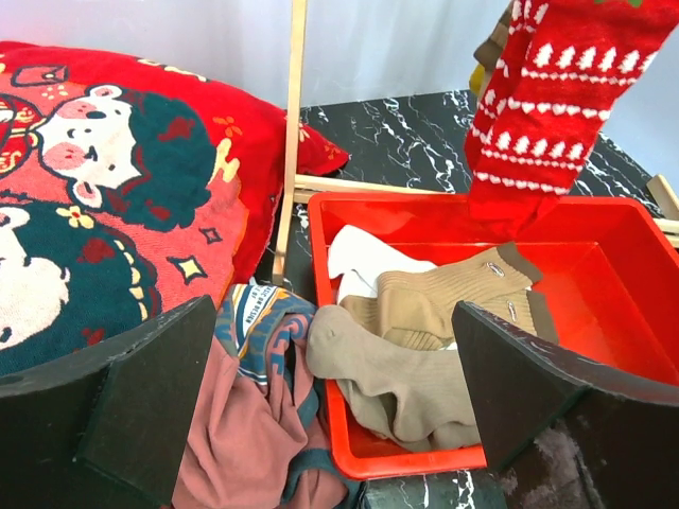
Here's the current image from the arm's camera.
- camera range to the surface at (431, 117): 0.72 m
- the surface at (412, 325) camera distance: 0.44 m
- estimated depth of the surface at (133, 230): 0.33 m
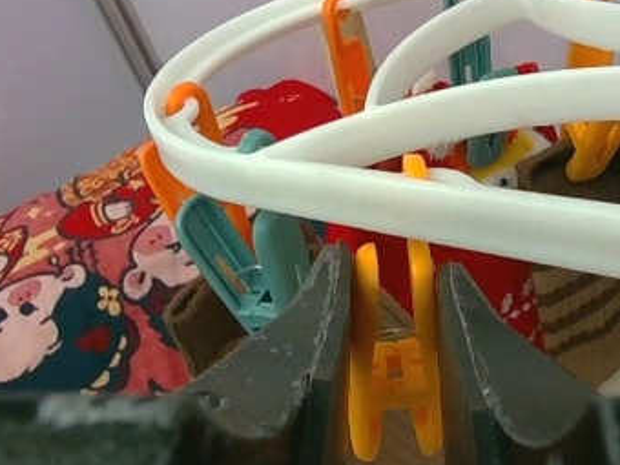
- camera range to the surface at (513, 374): 0.08 m
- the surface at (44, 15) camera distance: 0.83 m
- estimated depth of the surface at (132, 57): 0.92 m
